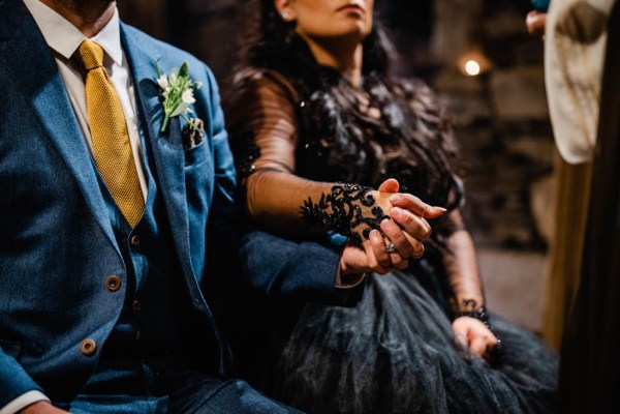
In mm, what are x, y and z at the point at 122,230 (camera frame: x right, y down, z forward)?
(-387, 48, 1311)

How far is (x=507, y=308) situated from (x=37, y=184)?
302cm

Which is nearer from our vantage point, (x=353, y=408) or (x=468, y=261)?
(x=353, y=408)

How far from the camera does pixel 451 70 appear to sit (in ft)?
15.2

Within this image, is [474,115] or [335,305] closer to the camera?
[335,305]

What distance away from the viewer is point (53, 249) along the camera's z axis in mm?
1226

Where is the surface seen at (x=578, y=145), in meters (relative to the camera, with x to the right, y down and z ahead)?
(0.52, -0.12, 1.23)

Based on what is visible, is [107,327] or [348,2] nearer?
[107,327]

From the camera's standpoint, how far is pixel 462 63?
182 inches

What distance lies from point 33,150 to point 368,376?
0.86m

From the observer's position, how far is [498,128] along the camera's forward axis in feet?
14.6

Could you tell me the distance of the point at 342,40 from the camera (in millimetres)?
1865

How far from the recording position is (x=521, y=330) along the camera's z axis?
6.30 feet

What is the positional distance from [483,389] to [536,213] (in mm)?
3070

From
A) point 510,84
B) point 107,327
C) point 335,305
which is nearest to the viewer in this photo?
point 107,327

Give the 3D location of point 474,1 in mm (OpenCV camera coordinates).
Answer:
(1173, -1460, 4516)

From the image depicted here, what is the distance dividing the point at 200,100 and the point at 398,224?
597 mm

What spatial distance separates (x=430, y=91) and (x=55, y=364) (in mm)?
1482

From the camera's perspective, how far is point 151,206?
1.34 meters

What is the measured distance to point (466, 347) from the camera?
5.49ft

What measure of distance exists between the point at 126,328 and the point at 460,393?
2.49 feet

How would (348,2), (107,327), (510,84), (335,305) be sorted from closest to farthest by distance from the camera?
(107,327)
(335,305)
(348,2)
(510,84)

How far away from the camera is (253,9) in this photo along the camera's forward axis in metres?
2.04
